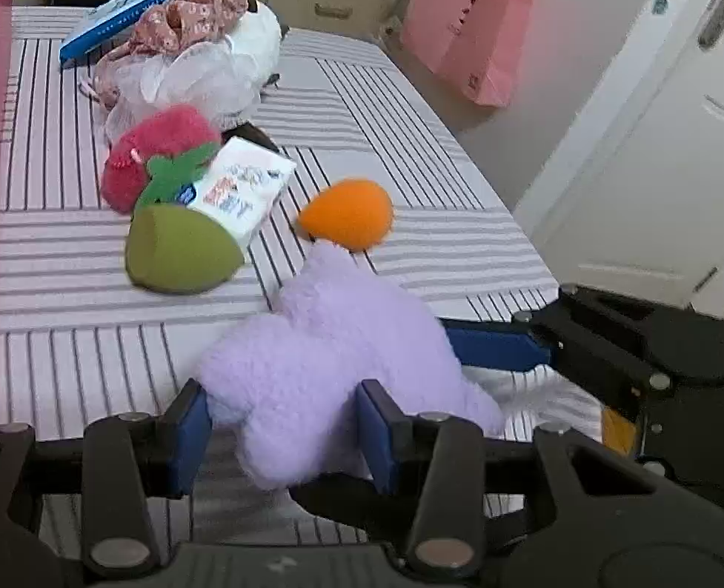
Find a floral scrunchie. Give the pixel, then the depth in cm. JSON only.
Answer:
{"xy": [184, 18], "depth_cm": 26.8}

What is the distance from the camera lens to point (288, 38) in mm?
478

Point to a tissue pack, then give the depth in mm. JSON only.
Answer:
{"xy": [245, 185], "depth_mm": 286}

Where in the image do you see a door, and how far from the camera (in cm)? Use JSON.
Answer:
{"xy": [718, 118], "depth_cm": 94.2}

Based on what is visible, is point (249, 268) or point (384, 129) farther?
point (384, 129)

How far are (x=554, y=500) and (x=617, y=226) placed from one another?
121.5cm

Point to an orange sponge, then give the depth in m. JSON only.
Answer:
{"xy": [347, 212], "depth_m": 0.297}

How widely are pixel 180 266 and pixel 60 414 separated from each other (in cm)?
8.3

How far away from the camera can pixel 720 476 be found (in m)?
0.125

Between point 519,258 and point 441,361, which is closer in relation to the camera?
point 441,361

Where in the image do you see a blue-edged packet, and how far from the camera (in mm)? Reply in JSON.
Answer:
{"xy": [140, 4], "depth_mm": 306}

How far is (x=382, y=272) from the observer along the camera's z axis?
0.317 metres

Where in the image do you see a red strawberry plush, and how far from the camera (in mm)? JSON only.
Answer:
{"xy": [155, 155], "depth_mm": 246}

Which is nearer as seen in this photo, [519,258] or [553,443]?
[553,443]

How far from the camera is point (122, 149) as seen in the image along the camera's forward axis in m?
0.248

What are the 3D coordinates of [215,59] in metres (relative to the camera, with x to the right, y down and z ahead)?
(-0.076, -0.127, 0.272)

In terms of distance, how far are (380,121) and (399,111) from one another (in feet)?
0.117

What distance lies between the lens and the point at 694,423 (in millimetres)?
144

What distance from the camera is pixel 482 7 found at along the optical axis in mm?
934

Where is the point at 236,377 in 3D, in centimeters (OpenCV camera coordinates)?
(-3.4, 2.3, 14.7)

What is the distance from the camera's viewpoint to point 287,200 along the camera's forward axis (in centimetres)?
32.6

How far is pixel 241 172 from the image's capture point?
293 millimetres

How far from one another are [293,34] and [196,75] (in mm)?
255
